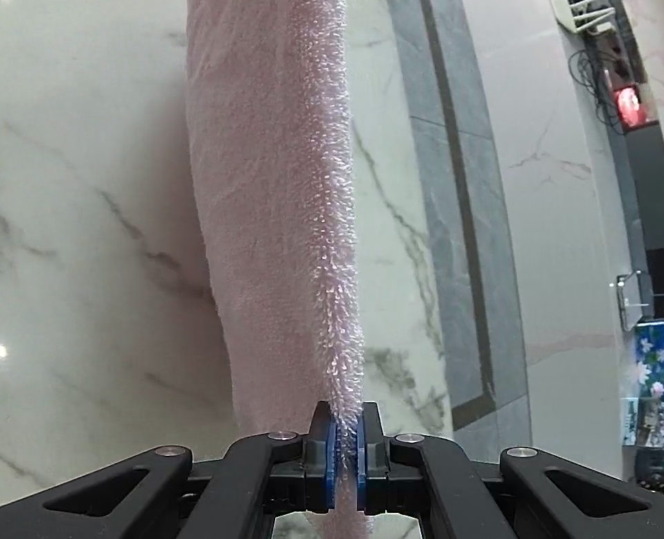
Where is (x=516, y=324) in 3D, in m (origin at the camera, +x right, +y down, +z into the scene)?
(0.503, 0.149, 1.333)

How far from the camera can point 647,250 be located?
1.34 metres

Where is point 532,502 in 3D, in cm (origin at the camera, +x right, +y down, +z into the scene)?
(3.2, 3.7, 7.2)

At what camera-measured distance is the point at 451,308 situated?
1139 millimetres

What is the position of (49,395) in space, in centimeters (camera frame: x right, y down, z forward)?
(-15.4, 6.6, 24.2)

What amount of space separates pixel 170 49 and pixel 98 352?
20.8cm

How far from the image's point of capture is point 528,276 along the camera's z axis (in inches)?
52.34

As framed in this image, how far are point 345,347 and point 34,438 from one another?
0.693 ft

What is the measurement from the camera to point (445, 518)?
6.5 cm

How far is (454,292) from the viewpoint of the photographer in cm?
115.9

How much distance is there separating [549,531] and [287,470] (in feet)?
0.16

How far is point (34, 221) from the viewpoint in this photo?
25.0cm

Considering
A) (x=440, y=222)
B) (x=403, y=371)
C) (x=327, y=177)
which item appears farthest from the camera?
(x=440, y=222)

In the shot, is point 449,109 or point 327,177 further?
point 449,109

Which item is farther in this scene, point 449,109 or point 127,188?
point 449,109

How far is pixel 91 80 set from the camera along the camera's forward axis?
284 mm

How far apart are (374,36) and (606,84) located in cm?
116.9

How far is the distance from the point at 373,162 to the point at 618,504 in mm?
412

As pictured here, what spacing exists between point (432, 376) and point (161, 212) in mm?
301

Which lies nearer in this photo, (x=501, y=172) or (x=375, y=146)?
(x=375, y=146)

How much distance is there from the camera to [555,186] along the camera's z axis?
1.25 meters

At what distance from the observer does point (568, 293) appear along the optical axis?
4.085 feet

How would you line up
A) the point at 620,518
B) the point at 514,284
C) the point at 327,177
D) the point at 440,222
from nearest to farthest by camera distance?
the point at 620,518 → the point at 327,177 → the point at 440,222 → the point at 514,284
